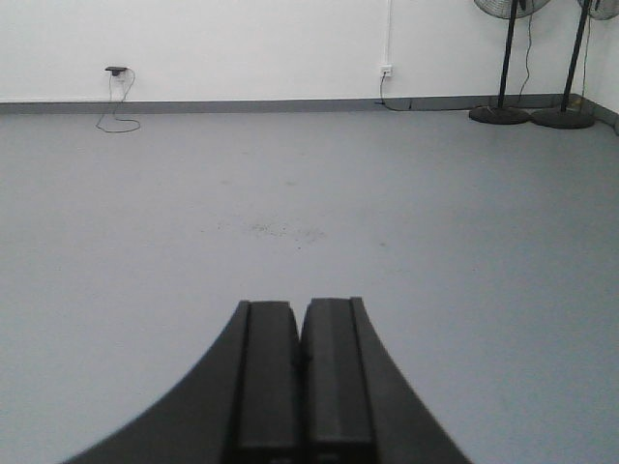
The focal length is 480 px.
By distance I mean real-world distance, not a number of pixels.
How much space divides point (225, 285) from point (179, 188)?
935 mm

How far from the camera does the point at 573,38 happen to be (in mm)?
3335

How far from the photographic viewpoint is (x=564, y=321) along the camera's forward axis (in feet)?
4.70

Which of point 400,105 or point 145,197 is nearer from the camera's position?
point 145,197

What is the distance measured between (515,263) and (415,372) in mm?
694

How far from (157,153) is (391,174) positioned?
1.43 meters

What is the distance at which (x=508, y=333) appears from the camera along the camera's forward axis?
139.6cm

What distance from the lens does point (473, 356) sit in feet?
4.32

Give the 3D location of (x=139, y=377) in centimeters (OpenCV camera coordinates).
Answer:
(-42.8, 44.5, 128.6)

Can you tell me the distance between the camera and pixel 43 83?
376.1cm

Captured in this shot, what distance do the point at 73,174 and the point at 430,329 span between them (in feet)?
7.05

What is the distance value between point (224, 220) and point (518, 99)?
8.430 ft

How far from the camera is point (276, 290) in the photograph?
1.61 metres

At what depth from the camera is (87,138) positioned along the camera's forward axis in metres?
3.26

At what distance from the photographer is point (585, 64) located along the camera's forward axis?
338.0 cm

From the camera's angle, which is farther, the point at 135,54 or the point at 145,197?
the point at 135,54

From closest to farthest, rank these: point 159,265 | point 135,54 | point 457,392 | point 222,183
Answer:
point 457,392 < point 159,265 < point 222,183 < point 135,54

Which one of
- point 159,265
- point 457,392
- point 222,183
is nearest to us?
point 457,392

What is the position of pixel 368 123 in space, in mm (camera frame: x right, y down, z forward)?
(477, -617, 3356)

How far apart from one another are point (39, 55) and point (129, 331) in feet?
10.07

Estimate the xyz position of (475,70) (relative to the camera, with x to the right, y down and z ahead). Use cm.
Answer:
(126.9, -102.3, 349.0)

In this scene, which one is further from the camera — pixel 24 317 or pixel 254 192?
pixel 254 192

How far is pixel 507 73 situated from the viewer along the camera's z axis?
328.9cm
